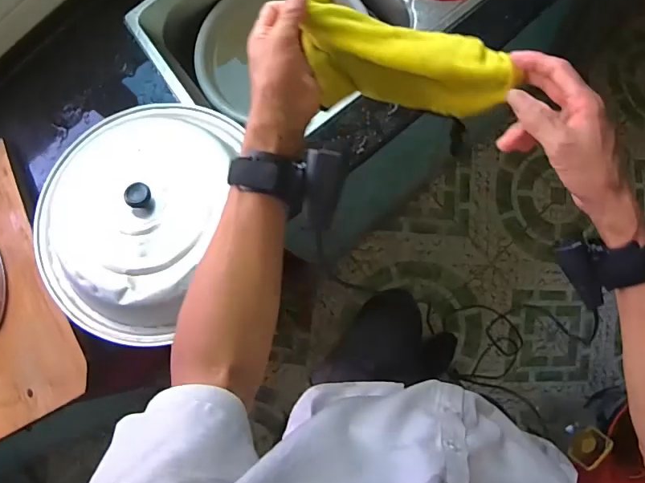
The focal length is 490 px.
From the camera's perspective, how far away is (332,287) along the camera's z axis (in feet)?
4.79

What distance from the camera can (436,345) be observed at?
52.97 inches

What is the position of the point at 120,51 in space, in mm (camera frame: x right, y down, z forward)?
(-361, -326, 773)

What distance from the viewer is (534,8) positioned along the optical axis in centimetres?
72.4

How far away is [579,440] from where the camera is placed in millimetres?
1026

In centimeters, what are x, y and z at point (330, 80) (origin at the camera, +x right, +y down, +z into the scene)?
(0.9, -15.5, 46.0)

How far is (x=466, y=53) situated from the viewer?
1.327 feet

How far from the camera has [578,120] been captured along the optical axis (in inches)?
13.53

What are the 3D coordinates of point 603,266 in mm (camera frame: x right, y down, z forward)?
(236, 32, 370)

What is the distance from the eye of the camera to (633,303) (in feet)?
1.14

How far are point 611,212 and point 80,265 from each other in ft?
1.85

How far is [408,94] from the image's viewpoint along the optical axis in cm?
46.5

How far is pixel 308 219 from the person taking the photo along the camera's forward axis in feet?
1.40
